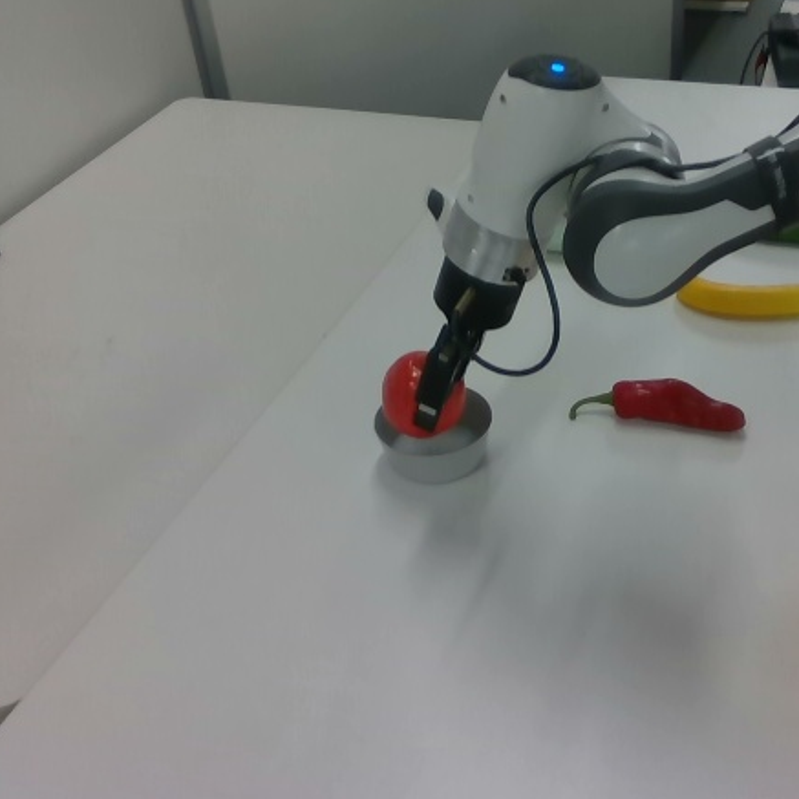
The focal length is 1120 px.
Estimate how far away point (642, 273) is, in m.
0.812
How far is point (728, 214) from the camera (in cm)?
80.0
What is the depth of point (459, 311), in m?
0.956
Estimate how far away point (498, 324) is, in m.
0.969
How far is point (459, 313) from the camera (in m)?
0.957
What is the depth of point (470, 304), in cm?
94.9
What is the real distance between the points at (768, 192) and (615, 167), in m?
0.117
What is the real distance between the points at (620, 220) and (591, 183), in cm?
5.7
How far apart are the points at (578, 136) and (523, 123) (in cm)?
4.5
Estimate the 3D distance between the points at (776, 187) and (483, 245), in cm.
23.9
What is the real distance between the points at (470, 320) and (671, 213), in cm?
22.7
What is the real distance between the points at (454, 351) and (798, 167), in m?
0.337
